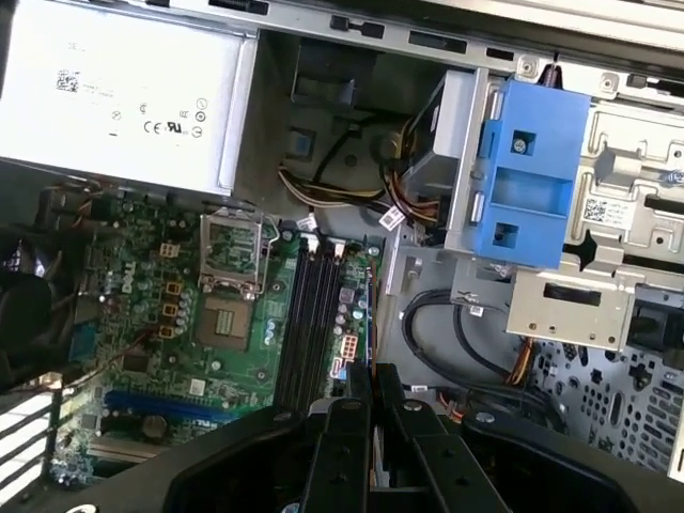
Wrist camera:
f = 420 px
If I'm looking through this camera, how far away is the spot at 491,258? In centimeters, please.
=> Estimated at 19.7 cm.
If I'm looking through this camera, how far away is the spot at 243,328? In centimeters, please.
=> Estimated at 34.7 cm.
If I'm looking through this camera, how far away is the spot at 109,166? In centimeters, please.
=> Estimated at 20.1 cm.
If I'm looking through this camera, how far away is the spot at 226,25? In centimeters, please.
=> Estimated at 19.5 cm.
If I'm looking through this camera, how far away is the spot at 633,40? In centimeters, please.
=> Estimated at 18.6 cm.
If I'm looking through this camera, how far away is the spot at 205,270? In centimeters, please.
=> Estimated at 33.9 cm.
